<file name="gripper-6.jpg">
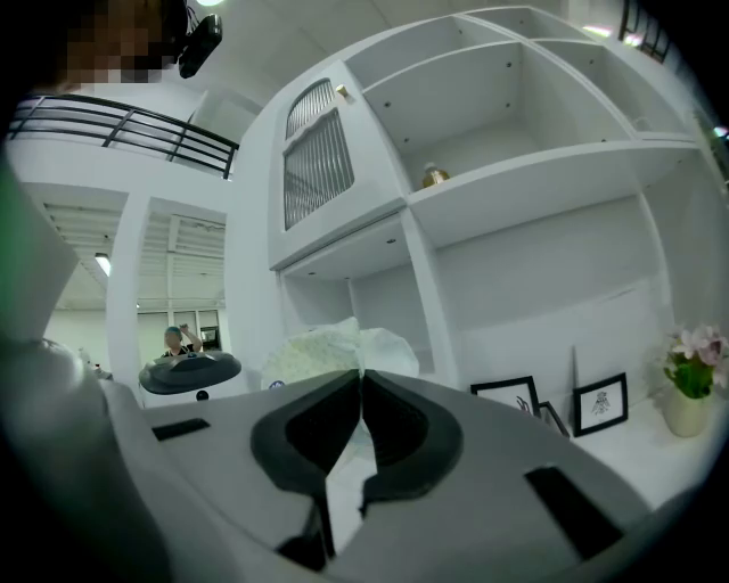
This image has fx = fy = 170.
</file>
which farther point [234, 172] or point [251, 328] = point [234, 172]
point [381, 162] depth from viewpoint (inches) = 8.2
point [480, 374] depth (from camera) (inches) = 13.7
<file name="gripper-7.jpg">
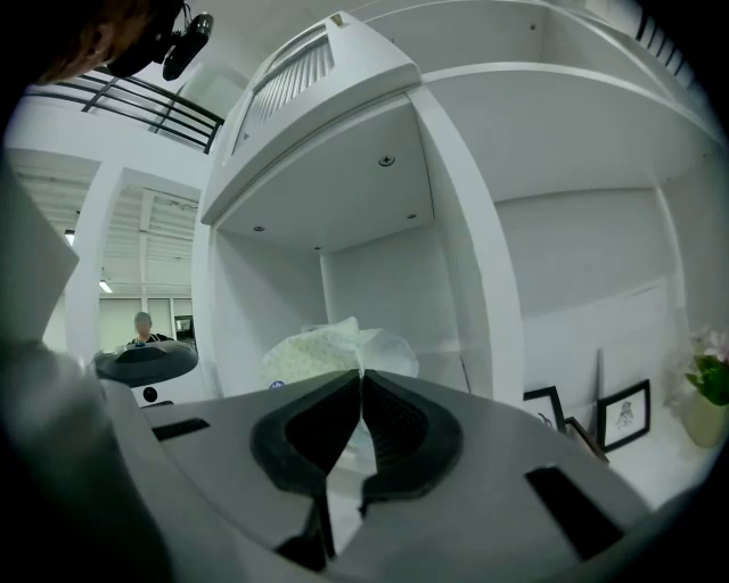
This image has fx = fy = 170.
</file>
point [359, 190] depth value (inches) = 7.0
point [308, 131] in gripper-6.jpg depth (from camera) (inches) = 12.4
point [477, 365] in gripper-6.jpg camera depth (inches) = 13.9
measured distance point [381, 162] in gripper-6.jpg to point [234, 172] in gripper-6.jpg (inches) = 93.1
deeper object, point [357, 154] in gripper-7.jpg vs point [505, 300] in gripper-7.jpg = point [357, 154] in gripper-7.jpg
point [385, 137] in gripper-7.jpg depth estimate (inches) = 4.3
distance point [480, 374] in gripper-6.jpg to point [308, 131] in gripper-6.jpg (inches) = 28.1
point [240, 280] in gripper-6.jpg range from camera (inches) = 41.9
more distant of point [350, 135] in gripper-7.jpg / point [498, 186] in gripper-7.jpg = point [498, 186] in gripper-7.jpg
